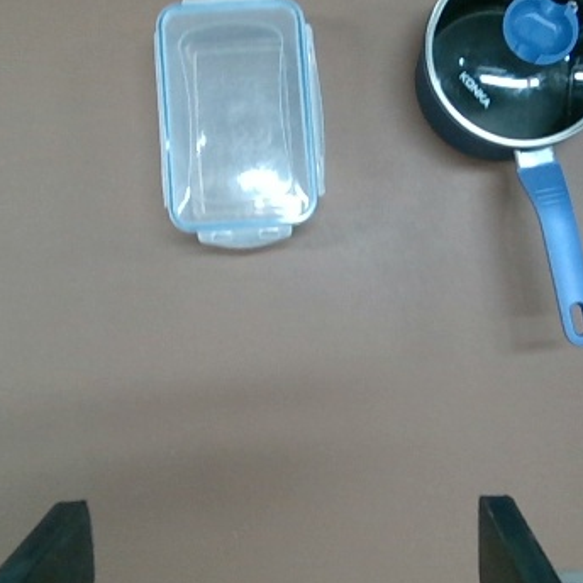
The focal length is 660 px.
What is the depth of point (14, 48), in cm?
63.7
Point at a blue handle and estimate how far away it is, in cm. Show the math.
Position in the image: (524, 51)
Opposite edges: (502, 27), (578, 27)
Span in pixels = 578 - 502 = 76 px
True span ≈ 6.1 cm
Distance from the camera = focal length × true span / span in pixels = 660 × 6.1 / 76 = 53.0 cm
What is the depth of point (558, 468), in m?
0.64
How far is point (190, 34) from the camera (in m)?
0.61
